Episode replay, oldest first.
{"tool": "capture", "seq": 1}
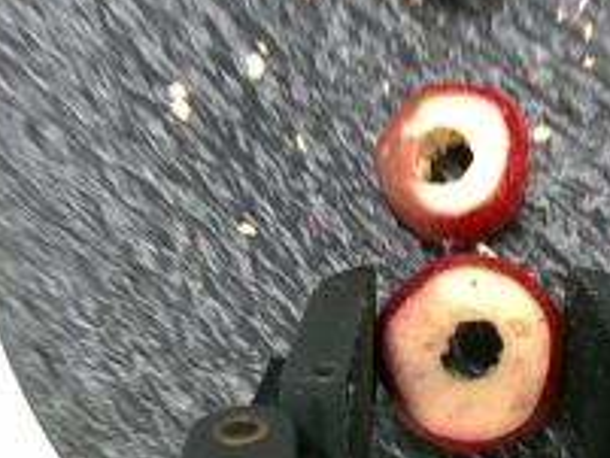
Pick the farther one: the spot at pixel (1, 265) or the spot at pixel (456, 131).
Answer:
spot at pixel (1, 265)
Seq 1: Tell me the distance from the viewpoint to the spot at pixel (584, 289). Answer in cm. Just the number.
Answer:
8.9
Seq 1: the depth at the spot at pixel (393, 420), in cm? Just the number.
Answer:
12.5
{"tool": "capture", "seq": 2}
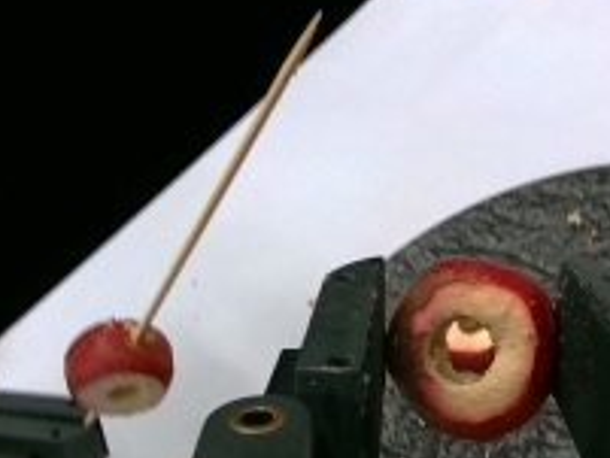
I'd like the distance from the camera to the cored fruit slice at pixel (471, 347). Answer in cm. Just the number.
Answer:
8.4
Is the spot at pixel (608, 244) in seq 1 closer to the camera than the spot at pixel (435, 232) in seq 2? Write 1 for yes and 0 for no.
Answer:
1
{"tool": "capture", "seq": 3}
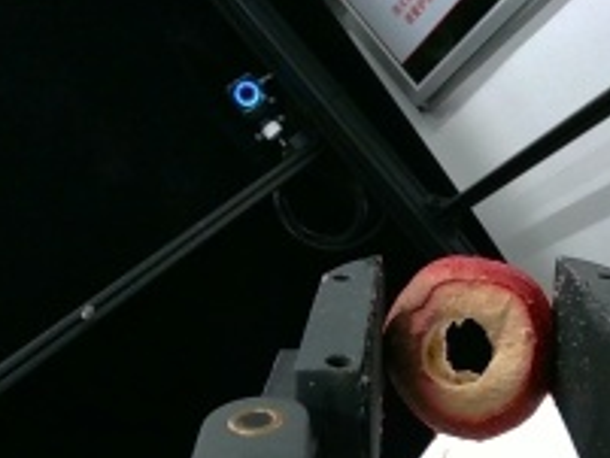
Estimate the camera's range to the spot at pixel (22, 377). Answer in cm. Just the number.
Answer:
119.8
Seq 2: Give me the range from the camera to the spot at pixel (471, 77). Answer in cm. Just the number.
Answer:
38.0
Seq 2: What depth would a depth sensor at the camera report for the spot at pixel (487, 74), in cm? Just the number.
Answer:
37.0
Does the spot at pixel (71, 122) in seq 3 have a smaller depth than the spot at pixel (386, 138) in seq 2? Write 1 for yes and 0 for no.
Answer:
0
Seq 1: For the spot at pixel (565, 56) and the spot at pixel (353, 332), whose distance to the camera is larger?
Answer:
spot at pixel (565, 56)
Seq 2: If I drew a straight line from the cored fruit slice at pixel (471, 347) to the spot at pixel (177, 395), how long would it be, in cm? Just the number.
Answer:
26.4
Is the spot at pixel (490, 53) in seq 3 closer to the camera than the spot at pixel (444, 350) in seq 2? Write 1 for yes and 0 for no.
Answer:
0
